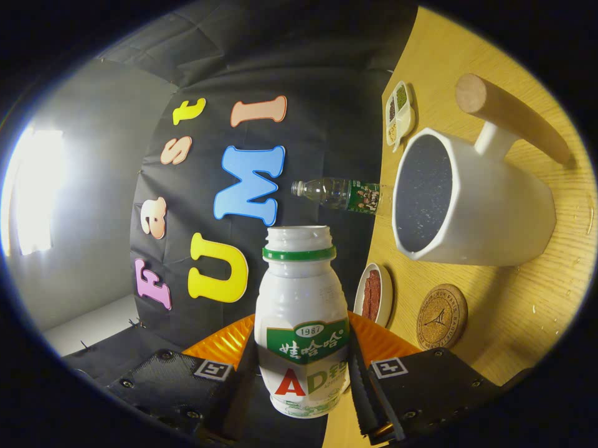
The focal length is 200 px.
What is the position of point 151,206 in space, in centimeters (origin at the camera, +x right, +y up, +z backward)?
(-84.4, 12.6, -93.9)

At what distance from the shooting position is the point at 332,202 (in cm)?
34.5

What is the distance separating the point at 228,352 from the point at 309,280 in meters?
0.062

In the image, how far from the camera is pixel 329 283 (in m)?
0.102

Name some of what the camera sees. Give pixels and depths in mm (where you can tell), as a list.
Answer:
- bottle (303,323): 88 mm
- cup (474,205): 56 mm
- table (530,311)
- coaster (441,316): 142 mm

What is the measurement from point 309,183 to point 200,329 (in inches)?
37.54

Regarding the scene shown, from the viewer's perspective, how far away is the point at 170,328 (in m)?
0.831

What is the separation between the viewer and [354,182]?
13.43 inches

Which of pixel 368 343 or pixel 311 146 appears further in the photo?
pixel 311 146

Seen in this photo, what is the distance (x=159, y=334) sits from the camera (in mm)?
845

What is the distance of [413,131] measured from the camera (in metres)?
0.312

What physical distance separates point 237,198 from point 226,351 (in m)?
0.810

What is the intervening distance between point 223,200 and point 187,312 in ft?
2.158

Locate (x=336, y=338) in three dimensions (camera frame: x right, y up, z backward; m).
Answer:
(0.020, -0.070, -0.092)

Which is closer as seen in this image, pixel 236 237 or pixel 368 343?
pixel 368 343

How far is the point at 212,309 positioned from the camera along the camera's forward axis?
2.603 feet

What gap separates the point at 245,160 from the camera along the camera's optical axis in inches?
33.26

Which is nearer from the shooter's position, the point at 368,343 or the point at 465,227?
the point at 465,227
